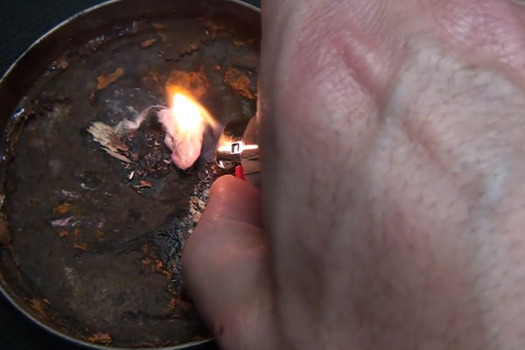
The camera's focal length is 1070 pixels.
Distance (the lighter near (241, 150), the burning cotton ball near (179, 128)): 1.5 in
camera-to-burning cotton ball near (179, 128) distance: 15.8 in
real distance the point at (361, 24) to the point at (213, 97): 5.2 in
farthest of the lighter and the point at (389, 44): the lighter
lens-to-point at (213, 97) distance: 16.1 in
